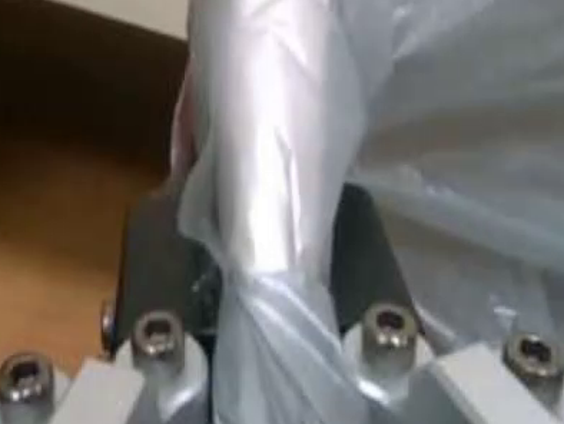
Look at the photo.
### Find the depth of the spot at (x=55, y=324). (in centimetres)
49.6

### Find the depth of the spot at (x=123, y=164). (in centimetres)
62.4

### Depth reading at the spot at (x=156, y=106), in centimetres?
69.1

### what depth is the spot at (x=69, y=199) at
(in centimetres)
57.2

